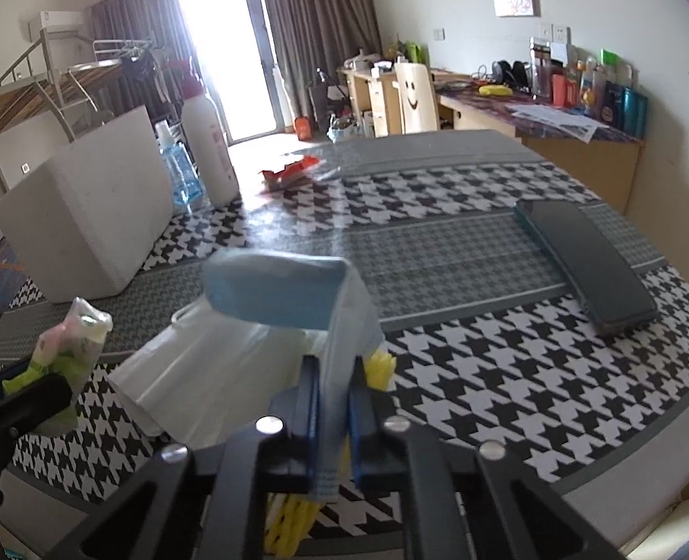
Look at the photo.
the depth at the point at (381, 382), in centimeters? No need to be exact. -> 14 cm
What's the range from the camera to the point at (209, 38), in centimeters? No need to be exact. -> 261 cm
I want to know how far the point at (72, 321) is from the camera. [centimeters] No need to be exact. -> 10 cm
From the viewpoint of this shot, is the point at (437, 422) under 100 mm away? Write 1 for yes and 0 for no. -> 0
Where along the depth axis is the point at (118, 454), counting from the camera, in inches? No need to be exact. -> 5 in
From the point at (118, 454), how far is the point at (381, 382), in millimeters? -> 172 mm
